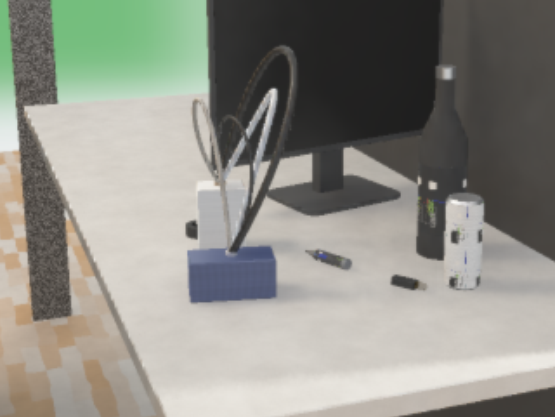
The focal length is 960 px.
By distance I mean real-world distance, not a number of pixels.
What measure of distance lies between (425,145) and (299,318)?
0.359m

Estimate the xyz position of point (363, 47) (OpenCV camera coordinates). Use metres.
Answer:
(0.162, -0.302, 1.805)

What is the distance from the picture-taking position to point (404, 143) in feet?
7.398

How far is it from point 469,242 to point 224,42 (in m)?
0.556

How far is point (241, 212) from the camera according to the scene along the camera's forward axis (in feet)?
4.552

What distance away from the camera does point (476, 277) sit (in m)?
1.405

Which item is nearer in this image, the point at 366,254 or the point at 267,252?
the point at 267,252

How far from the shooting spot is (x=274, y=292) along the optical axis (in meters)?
1.385

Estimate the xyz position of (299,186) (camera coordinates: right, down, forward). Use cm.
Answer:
(4.3, -4.3, 189.2)

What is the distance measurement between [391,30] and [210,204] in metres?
0.545

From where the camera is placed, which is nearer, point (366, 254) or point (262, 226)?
point (366, 254)

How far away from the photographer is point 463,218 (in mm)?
1374

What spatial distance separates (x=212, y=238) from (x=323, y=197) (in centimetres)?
33.3

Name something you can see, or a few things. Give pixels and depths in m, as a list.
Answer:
- monitor (344, 72): 1.795 m
- can (463, 240): 1.383 m
- bottle (439, 165): 1.483 m

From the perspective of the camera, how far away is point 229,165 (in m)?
1.534

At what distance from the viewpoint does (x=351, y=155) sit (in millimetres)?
2161

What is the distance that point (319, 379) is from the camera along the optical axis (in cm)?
115.5
